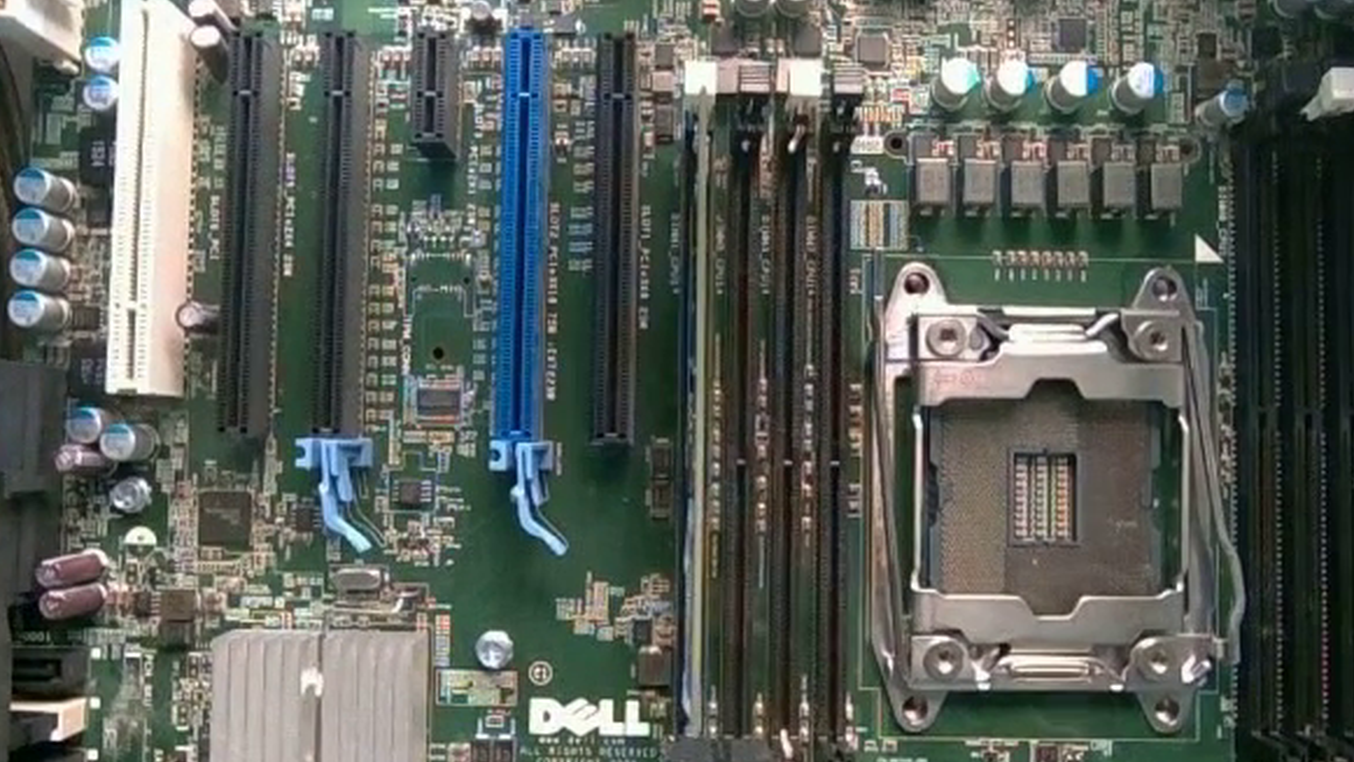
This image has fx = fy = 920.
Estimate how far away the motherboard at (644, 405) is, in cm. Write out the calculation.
Actual size ≈ 26.6 cm
Edge pixels: (71, 405), (1257, 405)
Apparent size = 1257 − 71 = 1186 px
Depth = focal length × actual size ÷ apparent size = 920 × 26.6 ÷ 1186 = 20.6 cm
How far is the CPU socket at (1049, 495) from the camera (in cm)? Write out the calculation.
Actual size ≈ 8.4 cm
Edge pixels: (1048, 689), (1051, 307)
Apparent size = √((1051 − 1048)² + (689 − 307)²) = 382 px
Depth = focal length × actual size ÷ apparent size = 920 × 8.4 ÷ 382 = 20.2 cm
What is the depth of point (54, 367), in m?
0.200
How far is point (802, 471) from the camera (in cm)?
20.3
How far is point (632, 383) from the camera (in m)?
0.203
